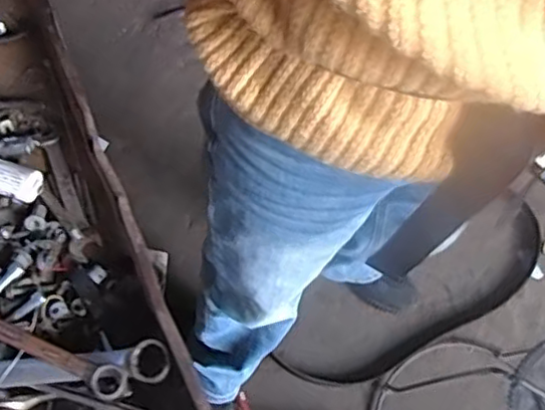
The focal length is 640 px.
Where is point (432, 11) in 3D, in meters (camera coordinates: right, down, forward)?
(0.066, -0.081, 0.267)

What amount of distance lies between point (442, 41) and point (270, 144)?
0.220m

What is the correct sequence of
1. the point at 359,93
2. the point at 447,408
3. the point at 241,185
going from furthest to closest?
the point at 447,408
the point at 241,185
the point at 359,93

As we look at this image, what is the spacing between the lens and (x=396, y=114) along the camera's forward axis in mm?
404

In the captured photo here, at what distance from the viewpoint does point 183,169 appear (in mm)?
1386

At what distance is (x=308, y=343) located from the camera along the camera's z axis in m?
1.273

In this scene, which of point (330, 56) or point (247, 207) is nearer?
point (330, 56)

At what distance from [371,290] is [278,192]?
829 millimetres

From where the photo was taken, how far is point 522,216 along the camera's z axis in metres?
1.435

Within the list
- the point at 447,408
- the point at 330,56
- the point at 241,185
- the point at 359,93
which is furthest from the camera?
the point at 447,408

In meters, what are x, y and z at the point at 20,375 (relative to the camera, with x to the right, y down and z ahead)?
(-0.203, 0.136, 0.508)

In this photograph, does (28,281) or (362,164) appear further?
(28,281)

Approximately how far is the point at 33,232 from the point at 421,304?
0.926 metres

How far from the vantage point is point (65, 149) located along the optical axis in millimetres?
613

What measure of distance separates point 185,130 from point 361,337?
1.902ft

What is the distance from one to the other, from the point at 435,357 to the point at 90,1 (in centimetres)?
112.9

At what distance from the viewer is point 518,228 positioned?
141.8cm

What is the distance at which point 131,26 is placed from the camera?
1514mm

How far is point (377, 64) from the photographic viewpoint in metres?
0.350

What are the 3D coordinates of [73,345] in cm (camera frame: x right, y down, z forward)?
(-17.0, 11.9, 54.1)

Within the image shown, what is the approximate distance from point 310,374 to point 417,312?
25.0cm

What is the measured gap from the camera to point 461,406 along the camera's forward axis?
4.151 ft

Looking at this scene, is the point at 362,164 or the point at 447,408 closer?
the point at 362,164
